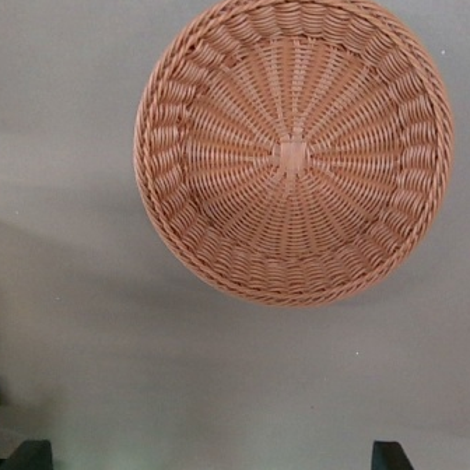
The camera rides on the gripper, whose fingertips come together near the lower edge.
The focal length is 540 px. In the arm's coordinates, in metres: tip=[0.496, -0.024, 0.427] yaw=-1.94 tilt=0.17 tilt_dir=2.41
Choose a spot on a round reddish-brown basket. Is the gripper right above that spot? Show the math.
Round reddish-brown basket: pixel (295, 120)
Where the gripper would land: (266, 198)
Gap right in the image: about 0.030 m
Gap up in the image: about 0.076 m
Image right, in the arm's axes = (cos(yaw), sin(yaw)) = (cos(-1.94), sin(-1.94)) = (-0.361, -0.933)
Image up, in the arm's axes = (-sin(yaw), cos(yaw)) = (0.933, -0.361)
Move = gap right * image right + gap up * image up = 0.030 * (-0.361, -0.933) + 0.076 * (0.933, -0.361) = (0.060, -0.055) m
Goal = tip + move = (0.496, -0.024) + (0.060, -0.055) = (0.556, -0.079) m
Length of the move = sqrt(0.060^2 + (-0.055)^2) = 0.081 m
Lined up (within 0.02 m)? 0.081 >= 0.02, so no
